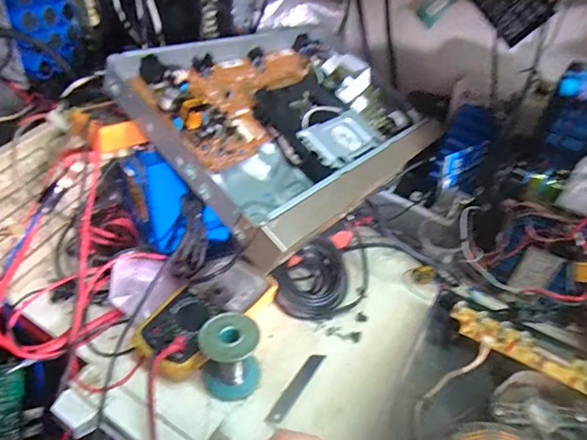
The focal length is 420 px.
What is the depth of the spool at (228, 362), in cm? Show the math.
Endpoints: (230, 311), (229, 401)
Actual span ≈ 9.5 cm
Apparent span = √((230 - 229)² + (401 - 311)²) = 90 px
Depth = focal length × actual span / apparent span = 420 × 9.5 / 90 = 44.3 cm
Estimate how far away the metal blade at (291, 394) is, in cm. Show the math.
Endpoints: (318, 354), (270, 423)
Actual span ≈ 9.3 cm
Apparent span = √((318 - 270)² + (423 - 354)²) = 84 px
Depth = focal length × actual span / apparent span = 420 × 9.3 / 84 = 46.5 cm
